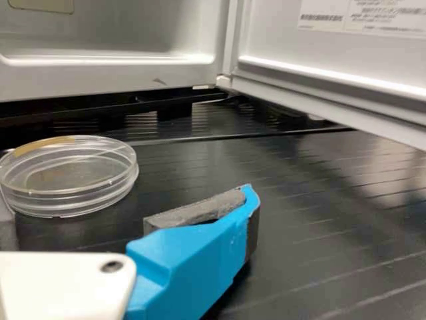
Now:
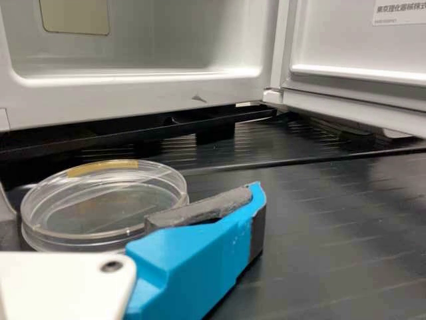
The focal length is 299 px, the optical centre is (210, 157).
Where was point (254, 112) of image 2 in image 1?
[208, 94]
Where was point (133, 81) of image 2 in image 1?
[102, 63]
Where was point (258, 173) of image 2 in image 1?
[205, 145]
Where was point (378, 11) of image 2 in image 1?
[301, 18]
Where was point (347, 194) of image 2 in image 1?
[272, 160]
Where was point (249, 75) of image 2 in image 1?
[205, 62]
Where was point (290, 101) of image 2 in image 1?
[238, 87]
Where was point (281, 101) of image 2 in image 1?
[231, 86]
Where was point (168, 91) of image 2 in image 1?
[133, 72]
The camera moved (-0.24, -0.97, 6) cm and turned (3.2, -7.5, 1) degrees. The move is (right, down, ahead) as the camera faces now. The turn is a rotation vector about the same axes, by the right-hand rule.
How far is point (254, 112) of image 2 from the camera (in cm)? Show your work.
Match in image 1: (208, 94)
Lens distortion: small
Corrected for the turn = (208, 94) rotated by (-3.2, 7.5, -1) degrees = (246, 111)
Shift in x = 246 − 254 = -8 px, too small to triangulate
Estimated depth ≈ 38.2 cm
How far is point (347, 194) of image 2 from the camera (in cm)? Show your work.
Match in image 1: (272, 160)
Lens distortion: small
Corrected for the turn = (272, 160) rotated by (-3.2, 7.5, -1) degrees = (315, 176)
Shift in x = 315 − 347 = -32 px
Pixels from centre = 315 − 210 = 105 px
Depth = (focal length × move right − pixels from centre × move ahead) ÷ shift = (299 × (-0.24) − 105 × 6) ÷ (-32) = (-71.76 − 630) ÷ (-32) = -701.76 ÷ (-32) = 21.9 cm
